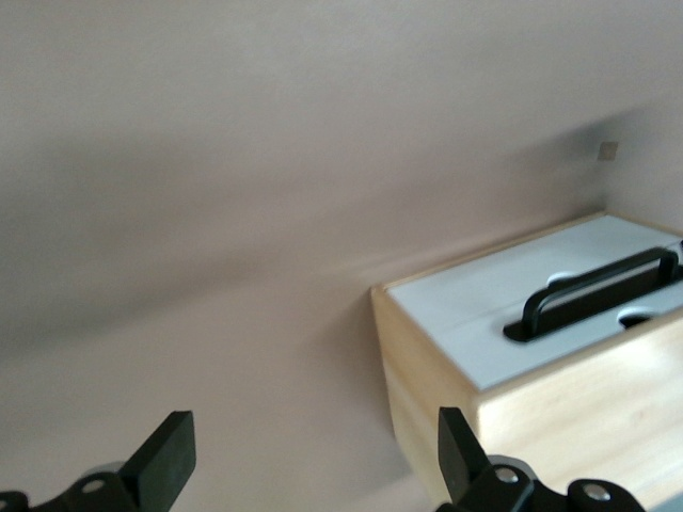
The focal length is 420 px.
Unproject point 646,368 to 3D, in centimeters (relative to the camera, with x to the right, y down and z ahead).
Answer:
(24.9, 8.9, 33.9)

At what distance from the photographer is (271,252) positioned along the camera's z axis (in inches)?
16.60

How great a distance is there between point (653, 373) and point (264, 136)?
0.39 m

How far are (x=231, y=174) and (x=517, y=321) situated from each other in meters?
0.29

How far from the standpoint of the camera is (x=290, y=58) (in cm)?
35.7

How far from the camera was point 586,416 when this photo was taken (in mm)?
338

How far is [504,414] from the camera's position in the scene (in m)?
0.31

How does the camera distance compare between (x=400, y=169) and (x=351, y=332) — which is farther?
(x=351, y=332)

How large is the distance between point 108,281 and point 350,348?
0.27 metres

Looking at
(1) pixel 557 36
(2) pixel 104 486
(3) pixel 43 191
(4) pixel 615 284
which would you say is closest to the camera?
(2) pixel 104 486

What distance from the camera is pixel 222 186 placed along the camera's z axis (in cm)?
38.0

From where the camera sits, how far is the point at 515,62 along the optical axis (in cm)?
42.7

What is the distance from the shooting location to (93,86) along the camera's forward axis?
318 millimetres

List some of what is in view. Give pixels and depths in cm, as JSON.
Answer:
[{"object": "panel", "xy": [480, 309], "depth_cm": 40.5}]

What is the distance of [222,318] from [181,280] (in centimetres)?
6.0

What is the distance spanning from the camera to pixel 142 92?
13.01 inches

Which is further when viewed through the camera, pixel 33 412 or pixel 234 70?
pixel 33 412

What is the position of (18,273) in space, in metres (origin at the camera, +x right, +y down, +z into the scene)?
(-0.280, 0.011, 0.352)
